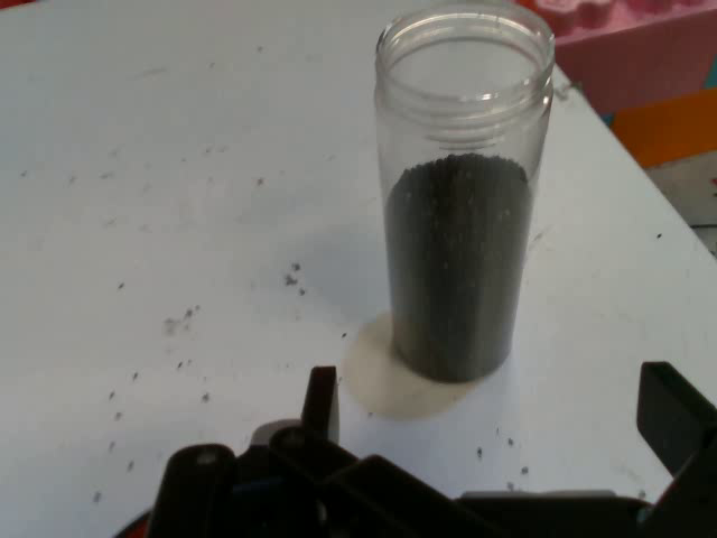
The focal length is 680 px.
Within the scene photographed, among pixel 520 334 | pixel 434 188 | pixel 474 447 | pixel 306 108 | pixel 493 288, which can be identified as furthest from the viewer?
pixel 306 108

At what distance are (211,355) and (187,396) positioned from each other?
0.088 feet

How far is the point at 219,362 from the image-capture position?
15.02 inches

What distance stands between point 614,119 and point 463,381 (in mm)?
926

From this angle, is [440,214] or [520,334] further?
[520,334]

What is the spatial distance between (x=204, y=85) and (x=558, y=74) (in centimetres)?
27.9

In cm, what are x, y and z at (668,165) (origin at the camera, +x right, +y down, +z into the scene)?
(56.5, -18.9, 125.1)

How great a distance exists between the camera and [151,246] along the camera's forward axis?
1.455 ft

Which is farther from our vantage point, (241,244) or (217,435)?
(241,244)

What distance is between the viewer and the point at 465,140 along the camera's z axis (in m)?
0.23

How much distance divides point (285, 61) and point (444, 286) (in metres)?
0.34

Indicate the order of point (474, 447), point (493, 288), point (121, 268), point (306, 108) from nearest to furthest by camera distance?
point (493, 288) < point (474, 447) < point (121, 268) < point (306, 108)

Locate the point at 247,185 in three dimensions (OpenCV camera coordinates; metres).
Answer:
(-0.078, -0.058, 0.473)

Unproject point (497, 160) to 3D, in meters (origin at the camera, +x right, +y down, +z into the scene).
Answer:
(0.049, -0.038, 0.242)

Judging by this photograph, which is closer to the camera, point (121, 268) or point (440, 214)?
point (440, 214)

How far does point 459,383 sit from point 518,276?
74 mm

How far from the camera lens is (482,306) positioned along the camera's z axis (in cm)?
30.9

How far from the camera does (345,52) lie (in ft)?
1.85

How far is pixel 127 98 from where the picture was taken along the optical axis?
55.1 cm

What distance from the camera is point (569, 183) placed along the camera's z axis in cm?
44.4

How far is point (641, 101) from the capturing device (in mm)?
1104

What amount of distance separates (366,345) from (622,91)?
870 mm

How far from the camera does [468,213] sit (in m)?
0.26
